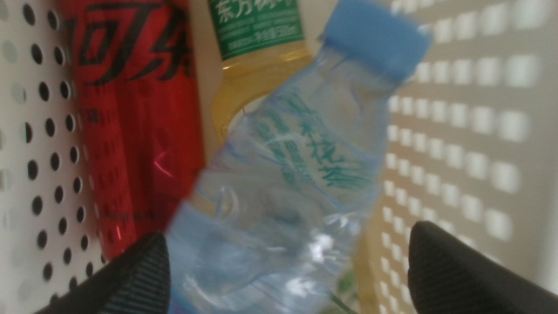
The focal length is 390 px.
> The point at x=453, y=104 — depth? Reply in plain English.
Relative to the camera, the point at x=453, y=104 sits at a depth of 8.8 inches.
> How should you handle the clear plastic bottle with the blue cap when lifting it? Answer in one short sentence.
Grip it around the body with gentle, even pressure so the thin plastic doesn't crush, and lift it clear of the other items.
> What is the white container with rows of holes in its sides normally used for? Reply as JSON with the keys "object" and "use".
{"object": "white perforated basket", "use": "storing and carrying items"}
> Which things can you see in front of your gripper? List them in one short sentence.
I can see a clear bottle with a blue cap, a bottle with a green label, a red item with white-edged or dark Chinese lettering, and a white basket with holes.
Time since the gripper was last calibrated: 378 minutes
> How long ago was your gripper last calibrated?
378 minutes ago
